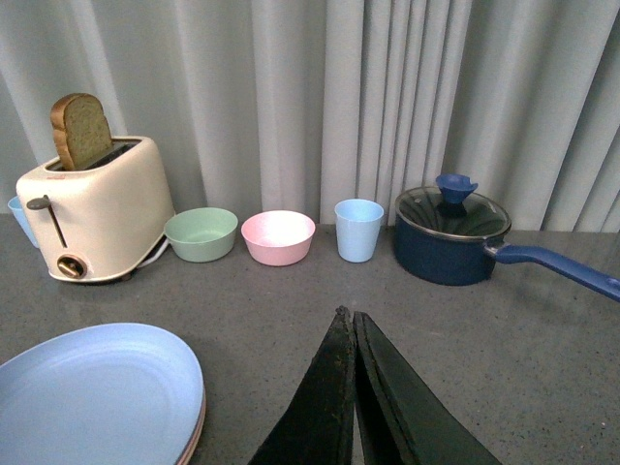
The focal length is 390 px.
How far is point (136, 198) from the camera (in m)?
0.565
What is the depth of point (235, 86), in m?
0.626
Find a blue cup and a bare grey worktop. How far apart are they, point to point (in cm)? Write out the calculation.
Blue cup: at (358, 230), depth ≈ 57.5 cm
Bare grey worktop: at (542, 368), depth ≈ 43.2 cm
Difference in the image plane ≈ 24.9 cm
Depth difference = 57.5 - 43.2 = 14.3 cm
Total distance = √(difference in the image plane² + depth difference²) = √(24.9² + 14.3²) = 28.7 cm
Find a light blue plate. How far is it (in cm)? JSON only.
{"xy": [92, 392], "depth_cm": 38.0}
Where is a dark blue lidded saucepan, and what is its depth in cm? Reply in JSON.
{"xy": [450, 237], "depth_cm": 51.9}
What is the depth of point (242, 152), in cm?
68.8
